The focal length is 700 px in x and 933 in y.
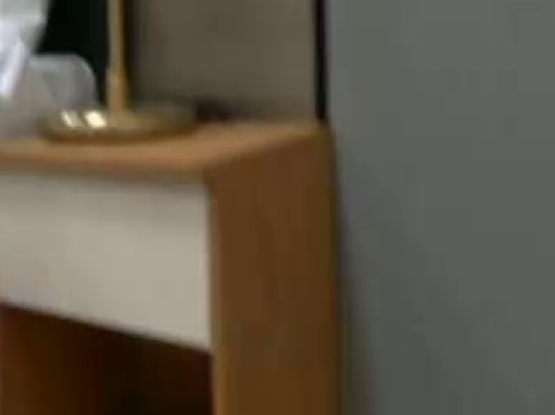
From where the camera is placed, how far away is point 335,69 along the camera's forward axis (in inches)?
38.21

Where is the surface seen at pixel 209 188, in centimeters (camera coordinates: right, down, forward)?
(-7.0, -1.6, 72.9)

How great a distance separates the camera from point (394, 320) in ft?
3.20

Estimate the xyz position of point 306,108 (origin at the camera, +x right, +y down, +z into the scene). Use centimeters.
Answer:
(4.1, -10.7, 100.2)

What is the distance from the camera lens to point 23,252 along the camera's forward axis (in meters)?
0.87

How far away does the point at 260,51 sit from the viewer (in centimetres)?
102.9

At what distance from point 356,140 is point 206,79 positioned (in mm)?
263

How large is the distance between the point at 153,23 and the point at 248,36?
18.9cm

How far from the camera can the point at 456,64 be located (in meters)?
0.88

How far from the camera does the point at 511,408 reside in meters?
0.91

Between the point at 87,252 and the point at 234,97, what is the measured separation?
1.105ft

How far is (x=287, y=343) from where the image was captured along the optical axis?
2.922 feet

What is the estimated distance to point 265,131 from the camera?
36.50 inches

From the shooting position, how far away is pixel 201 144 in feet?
2.83

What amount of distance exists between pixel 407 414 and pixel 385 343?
7.5cm

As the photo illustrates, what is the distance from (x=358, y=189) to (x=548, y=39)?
0.29 m

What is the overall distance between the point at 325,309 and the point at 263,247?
186 millimetres

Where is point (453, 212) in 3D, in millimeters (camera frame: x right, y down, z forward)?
(223, 3, 909)
